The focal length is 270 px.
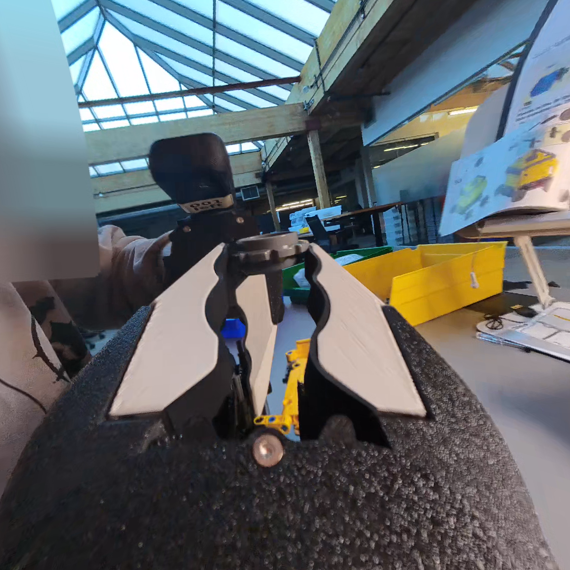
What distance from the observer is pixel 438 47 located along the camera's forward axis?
13.380ft

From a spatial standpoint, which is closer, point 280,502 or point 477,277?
point 280,502

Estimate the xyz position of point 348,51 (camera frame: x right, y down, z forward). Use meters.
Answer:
(0.926, -3.502, 4.020)

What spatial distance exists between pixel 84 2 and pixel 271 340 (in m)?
7.018

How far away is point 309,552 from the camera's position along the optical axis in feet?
0.138

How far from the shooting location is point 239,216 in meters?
0.223

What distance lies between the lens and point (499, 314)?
0.475 metres

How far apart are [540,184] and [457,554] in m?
0.424

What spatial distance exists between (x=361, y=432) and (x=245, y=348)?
0.133m

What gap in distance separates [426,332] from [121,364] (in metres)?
0.495

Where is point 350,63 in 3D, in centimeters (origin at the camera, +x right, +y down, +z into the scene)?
(98.6, -342.5, 415.3)

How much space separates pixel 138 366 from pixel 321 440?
49 mm

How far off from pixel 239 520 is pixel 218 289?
0.224 ft

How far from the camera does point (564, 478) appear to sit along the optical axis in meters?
0.215

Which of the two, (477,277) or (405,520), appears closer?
(405,520)

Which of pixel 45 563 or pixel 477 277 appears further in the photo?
pixel 477 277

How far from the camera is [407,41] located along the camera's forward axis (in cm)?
433.8

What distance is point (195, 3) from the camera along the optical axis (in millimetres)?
4326

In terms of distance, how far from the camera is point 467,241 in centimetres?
480.0

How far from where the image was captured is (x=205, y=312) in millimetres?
89

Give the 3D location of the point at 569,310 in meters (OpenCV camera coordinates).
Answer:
(0.390, 0.035, 0.406)
